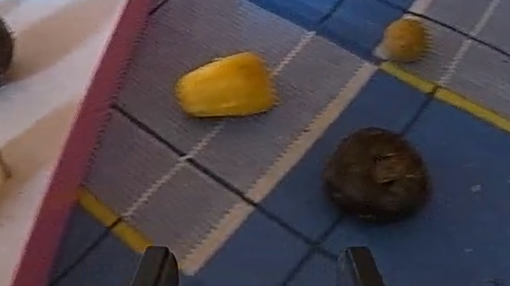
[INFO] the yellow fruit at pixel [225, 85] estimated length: 4.9 cm
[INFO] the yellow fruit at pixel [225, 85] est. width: 3.0 cm
